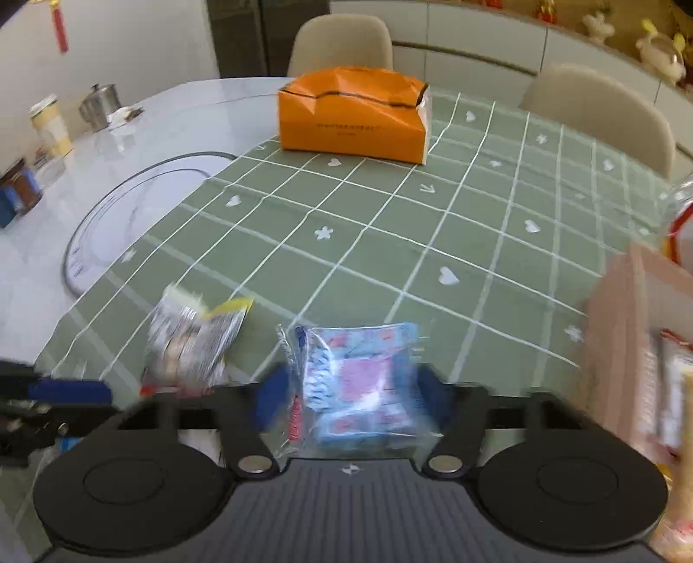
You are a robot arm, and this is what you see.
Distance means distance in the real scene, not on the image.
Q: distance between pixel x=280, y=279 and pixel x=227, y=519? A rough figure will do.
About 18cm

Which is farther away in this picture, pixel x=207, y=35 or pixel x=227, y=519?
Pixel x=207, y=35

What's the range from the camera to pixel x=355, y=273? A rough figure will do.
About 21cm

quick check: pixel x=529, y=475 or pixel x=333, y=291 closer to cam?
Pixel x=529, y=475

